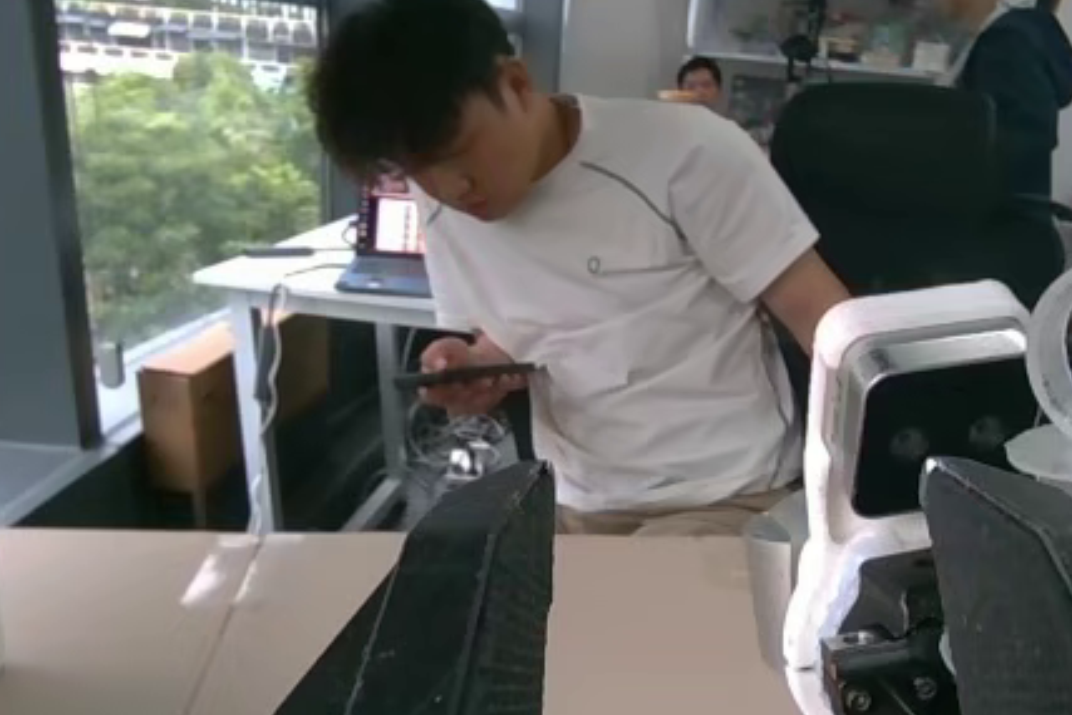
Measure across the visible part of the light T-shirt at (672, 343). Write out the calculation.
Actual span ≈ 42.3 cm
Opposite edges: (557, 168), (767, 487)
Span in the image = √((767 − 557)² + (487 − 168)²) = 382 px
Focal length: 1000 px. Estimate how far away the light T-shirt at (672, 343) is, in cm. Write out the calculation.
Distance from the camera = focal length × actual span ÷ span in the image = 1000 × 42.3 ÷ 382 = 110.7 cm
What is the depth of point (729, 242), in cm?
107.6
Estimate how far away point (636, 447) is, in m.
1.13
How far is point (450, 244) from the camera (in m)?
1.19
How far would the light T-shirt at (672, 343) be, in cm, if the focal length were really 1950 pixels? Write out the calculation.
Distance from the camera = focal length × actual span ÷ span in the image = 1950 × 42.3 ÷ 382 = 215.9 cm
